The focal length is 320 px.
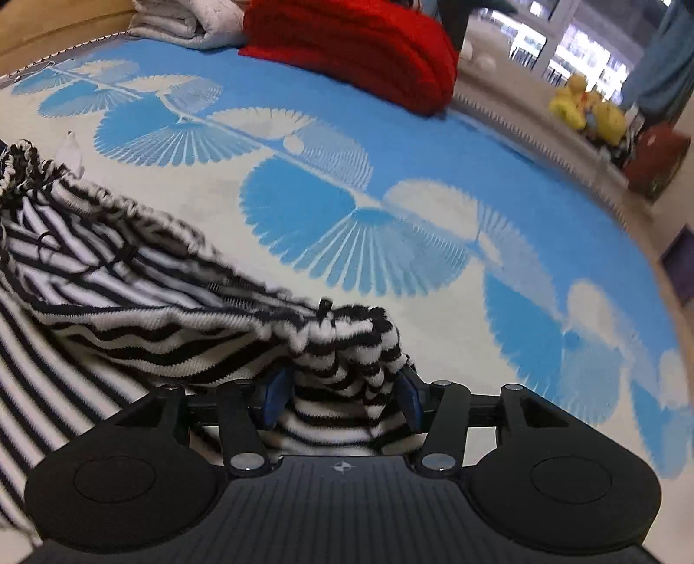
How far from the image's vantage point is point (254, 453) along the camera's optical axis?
0.197 ft

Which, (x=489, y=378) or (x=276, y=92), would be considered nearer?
(x=489, y=378)

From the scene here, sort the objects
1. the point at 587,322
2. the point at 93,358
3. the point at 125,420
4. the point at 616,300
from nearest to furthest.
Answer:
the point at 125,420, the point at 93,358, the point at 587,322, the point at 616,300

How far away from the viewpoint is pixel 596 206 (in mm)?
789

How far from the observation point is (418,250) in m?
0.341

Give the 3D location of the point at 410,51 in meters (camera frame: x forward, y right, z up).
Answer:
(0.560, 0.147, 0.523)

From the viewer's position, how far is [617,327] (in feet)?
1.302

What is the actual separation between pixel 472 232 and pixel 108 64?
2.978 feet

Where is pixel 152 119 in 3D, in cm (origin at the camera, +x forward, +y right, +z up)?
(36.8, -28.1, 25.2)

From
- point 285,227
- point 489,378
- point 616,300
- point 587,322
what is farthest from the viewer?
point 616,300

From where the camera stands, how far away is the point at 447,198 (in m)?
0.437

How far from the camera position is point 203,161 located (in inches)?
13.22

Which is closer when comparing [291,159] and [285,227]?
[285,227]

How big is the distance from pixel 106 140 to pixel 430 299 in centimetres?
45.0

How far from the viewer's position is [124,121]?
0.351 metres

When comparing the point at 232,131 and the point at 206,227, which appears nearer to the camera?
the point at 206,227

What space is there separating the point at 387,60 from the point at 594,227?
0.659 meters

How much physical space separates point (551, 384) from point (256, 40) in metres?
0.957

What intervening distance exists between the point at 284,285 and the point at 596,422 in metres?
0.365

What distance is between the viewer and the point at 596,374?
0.310 m

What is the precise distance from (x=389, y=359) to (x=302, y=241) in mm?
192

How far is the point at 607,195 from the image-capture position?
930mm

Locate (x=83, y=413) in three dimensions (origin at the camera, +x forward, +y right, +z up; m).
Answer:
(0.139, -0.158, -0.074)
